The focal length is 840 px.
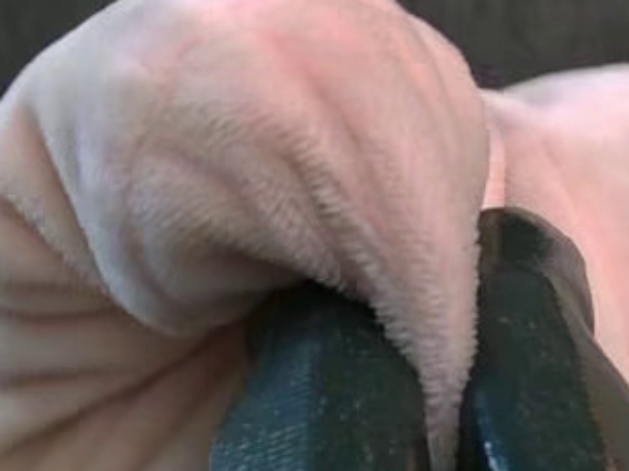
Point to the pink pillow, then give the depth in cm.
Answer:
(240, 154), 6.7 cm

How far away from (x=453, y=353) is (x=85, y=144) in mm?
39

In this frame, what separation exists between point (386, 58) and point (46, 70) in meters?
0.04

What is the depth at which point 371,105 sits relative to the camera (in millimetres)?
69

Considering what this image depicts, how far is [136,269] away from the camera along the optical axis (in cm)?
7.8

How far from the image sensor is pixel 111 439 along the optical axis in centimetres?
11.2

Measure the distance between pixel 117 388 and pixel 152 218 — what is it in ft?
0.14

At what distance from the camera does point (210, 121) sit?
6.7cm

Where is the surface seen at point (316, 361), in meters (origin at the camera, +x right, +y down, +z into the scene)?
(0.000, 0.009, 0.063)

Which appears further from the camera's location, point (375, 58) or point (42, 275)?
point (42, 275)

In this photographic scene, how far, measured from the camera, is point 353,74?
2.75 inches

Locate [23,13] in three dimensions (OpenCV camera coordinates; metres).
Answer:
(-0.187, -0.144, 0.534)

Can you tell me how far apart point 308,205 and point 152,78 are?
1.8 cm

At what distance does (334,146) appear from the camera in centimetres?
6.6

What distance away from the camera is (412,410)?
0.199 feet

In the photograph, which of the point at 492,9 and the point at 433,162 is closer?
the point at 433,162

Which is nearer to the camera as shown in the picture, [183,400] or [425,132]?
[425,132]

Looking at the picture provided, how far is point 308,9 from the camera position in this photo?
7.4 centimetres
